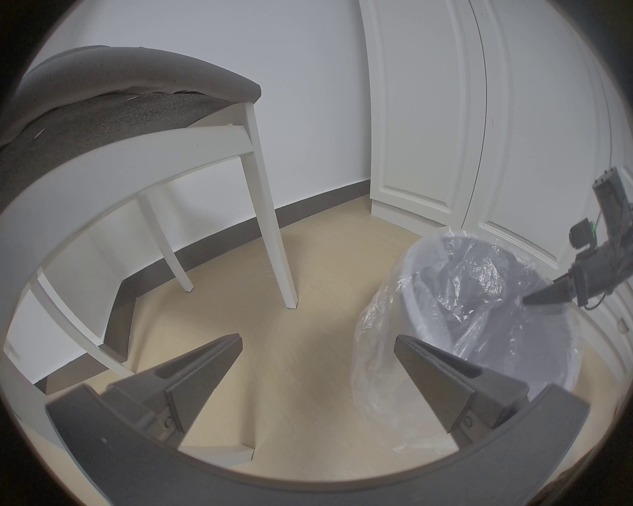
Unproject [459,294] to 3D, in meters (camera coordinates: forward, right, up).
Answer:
(0.201, 0.212, -0.061)

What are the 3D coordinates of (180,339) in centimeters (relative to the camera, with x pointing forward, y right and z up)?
(33.7, -35.4, -22.7)

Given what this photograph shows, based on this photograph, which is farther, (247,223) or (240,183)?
(247,223)

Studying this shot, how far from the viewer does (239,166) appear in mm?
527

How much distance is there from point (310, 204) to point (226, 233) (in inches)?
15.81

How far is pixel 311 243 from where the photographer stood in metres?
0.631

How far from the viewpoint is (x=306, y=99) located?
528 mm

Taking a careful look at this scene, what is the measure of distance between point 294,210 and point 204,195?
0.381 m

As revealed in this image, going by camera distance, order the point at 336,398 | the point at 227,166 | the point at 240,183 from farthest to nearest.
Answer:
1. the point at 240,183
2. the point at 227,166
3. the point at 336,398

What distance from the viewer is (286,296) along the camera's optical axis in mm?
384

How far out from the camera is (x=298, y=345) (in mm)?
331

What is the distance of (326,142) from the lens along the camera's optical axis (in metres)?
0.682

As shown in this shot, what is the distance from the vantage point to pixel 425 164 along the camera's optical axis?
0.456 meters

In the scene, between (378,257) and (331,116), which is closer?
(378,257)

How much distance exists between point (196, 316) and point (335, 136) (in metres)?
0.884

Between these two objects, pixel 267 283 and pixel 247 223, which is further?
pixel 247 223

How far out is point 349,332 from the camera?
13.60 inches

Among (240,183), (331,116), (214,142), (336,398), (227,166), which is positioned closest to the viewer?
(214,142)

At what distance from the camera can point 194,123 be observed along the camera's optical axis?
0.174 m

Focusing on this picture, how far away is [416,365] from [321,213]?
0.815 m

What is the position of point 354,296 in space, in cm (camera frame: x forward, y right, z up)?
(42.1, 9.8, -11.4)

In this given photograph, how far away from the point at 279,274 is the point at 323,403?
10.23 inches

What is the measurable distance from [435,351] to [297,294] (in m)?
0.402
